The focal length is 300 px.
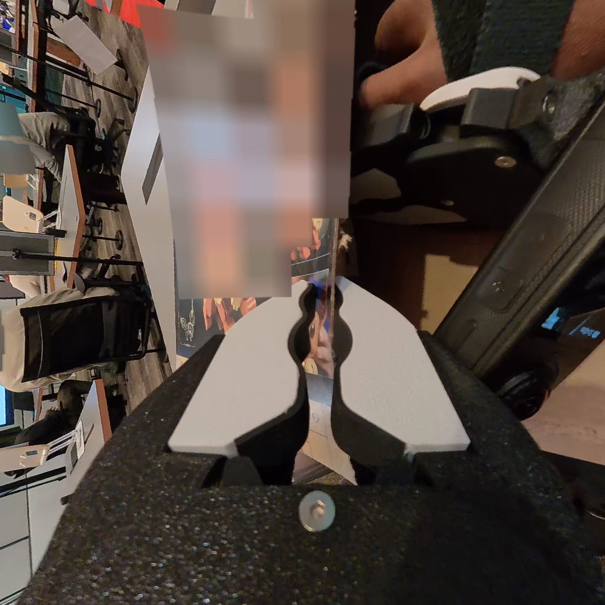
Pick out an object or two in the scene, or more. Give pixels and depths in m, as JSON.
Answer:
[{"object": "grey table", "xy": [140, 146], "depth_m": 0.647}, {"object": "black chair", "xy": [76, 334], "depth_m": 1.920}]

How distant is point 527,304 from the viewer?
7.4 centimetres

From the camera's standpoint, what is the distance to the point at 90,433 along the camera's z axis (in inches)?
62.18

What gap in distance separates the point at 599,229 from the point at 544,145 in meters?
0.03

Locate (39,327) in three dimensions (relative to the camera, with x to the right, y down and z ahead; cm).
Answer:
(-141.4, 14.3, 174.9)

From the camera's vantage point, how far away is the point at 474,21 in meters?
0.09

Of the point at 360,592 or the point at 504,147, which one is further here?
the point at 504,147

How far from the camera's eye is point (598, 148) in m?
0.07

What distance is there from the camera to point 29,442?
3076mm

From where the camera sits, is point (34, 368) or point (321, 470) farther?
point (34, 368)

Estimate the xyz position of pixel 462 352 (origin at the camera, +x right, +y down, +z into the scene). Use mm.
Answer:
(48, 15, 87)

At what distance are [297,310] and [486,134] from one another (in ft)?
0.26

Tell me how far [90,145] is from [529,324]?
4.43 metres

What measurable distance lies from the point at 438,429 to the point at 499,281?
4.5cm

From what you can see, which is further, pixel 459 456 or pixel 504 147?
pixel 504 147

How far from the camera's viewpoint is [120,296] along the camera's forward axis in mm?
2047

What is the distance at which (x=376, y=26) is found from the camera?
0.479ft

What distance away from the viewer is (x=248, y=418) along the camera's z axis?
0.07m
